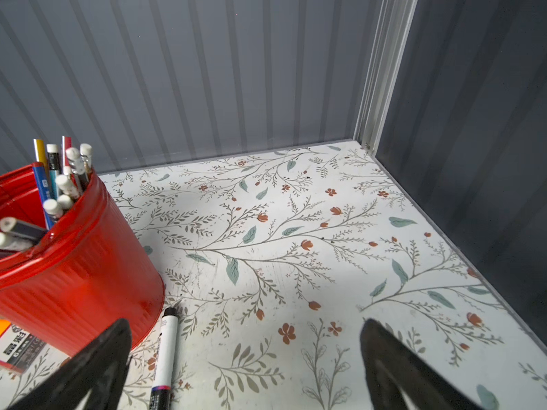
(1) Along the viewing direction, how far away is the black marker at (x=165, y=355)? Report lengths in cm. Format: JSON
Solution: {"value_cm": 20.0}
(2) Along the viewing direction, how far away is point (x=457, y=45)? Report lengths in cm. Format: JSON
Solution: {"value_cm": 31.4}
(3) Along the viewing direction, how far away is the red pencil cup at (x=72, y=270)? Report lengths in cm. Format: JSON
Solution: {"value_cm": 14.1}
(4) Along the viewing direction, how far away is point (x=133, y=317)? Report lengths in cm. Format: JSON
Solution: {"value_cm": 20.3}
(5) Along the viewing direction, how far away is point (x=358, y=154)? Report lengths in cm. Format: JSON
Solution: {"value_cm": 44.9}
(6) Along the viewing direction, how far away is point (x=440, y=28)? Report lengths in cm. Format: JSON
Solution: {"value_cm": 33.4}
